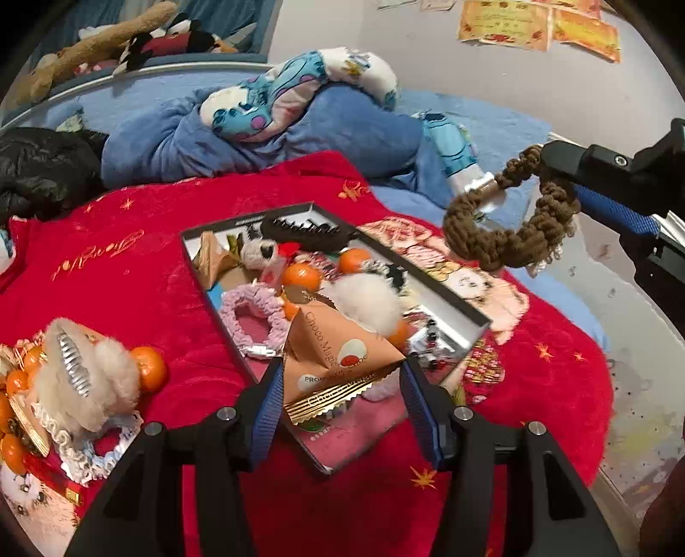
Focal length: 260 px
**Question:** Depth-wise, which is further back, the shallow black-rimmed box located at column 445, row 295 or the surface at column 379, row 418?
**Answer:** the shallow black-rimmed box located at column 445, row 295

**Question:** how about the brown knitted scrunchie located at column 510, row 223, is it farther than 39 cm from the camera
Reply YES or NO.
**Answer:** YES

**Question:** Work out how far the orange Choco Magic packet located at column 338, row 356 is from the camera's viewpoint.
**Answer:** 9.5 cm

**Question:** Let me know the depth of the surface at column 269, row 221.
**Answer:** 32.6 cm

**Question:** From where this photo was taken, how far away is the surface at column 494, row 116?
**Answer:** 60.3 cm

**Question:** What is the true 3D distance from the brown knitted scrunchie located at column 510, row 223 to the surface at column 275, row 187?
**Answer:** 69.1 cm

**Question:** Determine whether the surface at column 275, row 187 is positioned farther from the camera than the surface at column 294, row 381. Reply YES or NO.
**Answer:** YES

